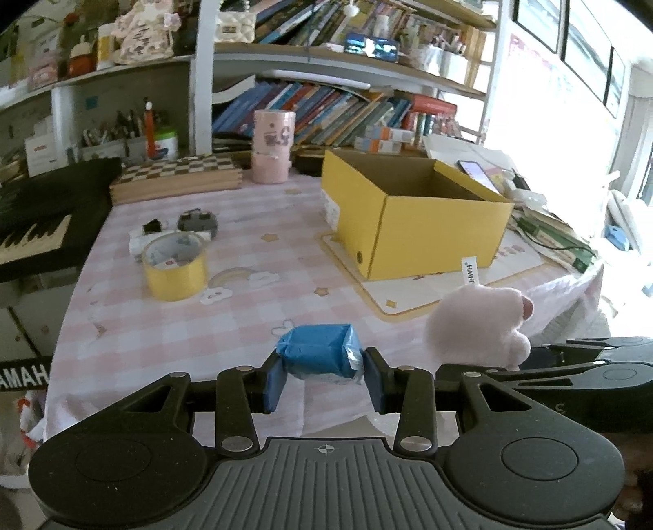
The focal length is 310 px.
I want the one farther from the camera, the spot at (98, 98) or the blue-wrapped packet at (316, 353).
Farther: the spot at (98, 98)

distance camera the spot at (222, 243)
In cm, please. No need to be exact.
Close to 42 centimetres.

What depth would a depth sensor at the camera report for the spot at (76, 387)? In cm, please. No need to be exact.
Around 20 centimetres.

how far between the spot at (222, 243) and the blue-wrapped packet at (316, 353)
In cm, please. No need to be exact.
Approximately 34 centimetres.

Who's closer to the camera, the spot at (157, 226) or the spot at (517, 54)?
Going with the spot at (157, 226).

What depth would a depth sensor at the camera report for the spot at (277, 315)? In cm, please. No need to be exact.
Close to 32 centimetres.

